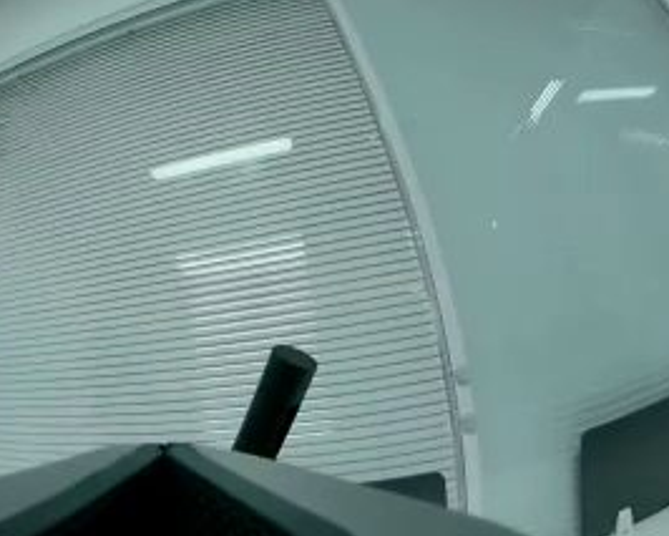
Input: At what distance from the camera does the point at (207, 111) appear (cm)?
Output: Approximately 87.8 cm
Input: Tell me the distance from the camera to the point at (132, 378). In cm, please.
Output: Approximately 71.1 cm
Input: Can you tell how far the point at (132, 13) is from the camera (cm)?
Output: Approximately 92.5 cm
